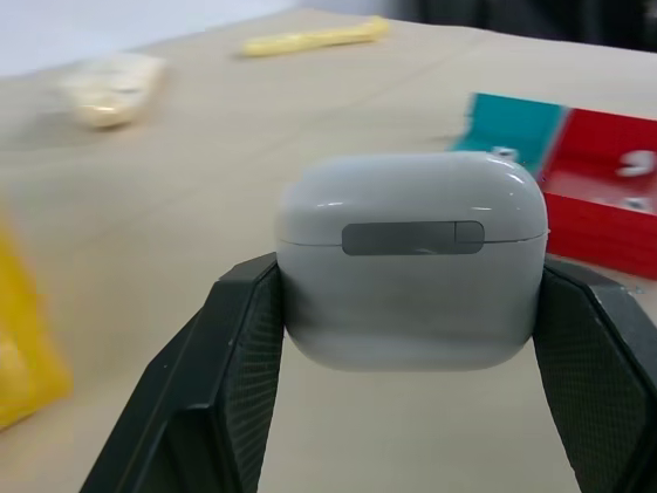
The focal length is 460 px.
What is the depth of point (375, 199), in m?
0.084
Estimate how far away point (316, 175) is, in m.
0.087
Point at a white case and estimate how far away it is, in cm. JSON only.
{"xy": [395, 283], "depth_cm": 8.6}
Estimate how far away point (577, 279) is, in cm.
8.0
